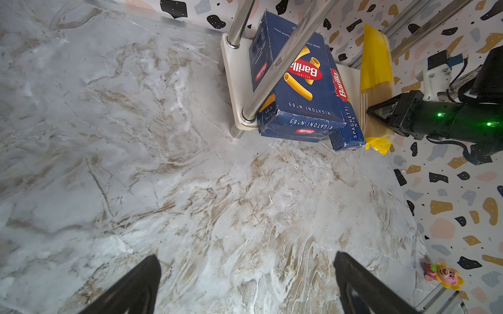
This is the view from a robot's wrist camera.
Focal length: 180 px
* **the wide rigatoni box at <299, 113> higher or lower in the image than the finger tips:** higher
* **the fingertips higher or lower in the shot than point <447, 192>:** lower
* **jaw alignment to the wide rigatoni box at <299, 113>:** right 7.8 cm, up 3.0 cm
